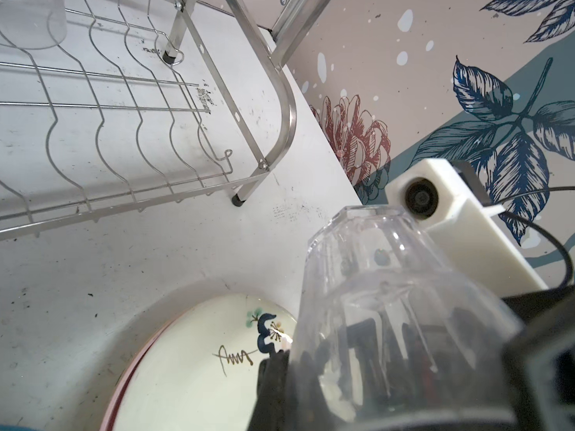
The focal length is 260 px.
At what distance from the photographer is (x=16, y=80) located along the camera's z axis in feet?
0.831

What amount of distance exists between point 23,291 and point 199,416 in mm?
164

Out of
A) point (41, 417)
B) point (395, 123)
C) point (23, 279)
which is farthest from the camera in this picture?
point (395, 123)

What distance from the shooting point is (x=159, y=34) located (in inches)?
15.87

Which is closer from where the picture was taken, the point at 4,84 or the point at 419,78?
the point at 4,84

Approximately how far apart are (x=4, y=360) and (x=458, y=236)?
0.297m

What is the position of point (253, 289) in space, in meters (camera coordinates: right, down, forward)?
(-0.041, 0.085, 0.324)

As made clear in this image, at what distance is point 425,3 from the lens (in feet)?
1.600

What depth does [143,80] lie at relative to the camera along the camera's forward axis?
1.134ft

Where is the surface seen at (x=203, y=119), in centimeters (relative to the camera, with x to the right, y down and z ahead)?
(-12.4, -13.3, 38.8)

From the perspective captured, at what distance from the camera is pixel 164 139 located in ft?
1.089

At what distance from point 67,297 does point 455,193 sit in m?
0.285

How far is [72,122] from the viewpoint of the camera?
0.885 ft

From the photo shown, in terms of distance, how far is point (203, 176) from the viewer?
34.8cm

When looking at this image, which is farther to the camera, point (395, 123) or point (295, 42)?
point (395, 123)

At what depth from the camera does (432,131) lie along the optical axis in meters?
0.529

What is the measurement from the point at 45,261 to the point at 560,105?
0.678 m
